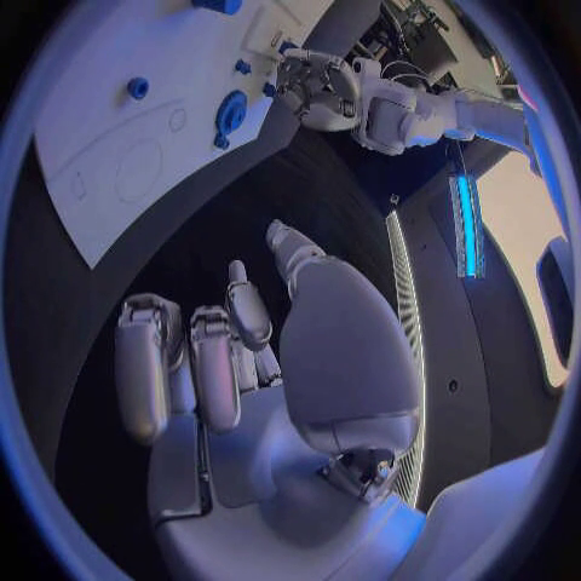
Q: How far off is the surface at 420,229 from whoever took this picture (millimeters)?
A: approximately 1755 millimeters
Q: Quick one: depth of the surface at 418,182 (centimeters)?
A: approximately 200.8 centimeters
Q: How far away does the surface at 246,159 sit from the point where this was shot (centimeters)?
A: approximately 38.1 centimeters
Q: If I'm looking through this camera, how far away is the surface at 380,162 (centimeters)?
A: approximately 206.4 centimeters
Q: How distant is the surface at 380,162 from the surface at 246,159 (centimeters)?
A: approximately 271.7 centimeters
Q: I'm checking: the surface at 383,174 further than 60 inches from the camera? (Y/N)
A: Y
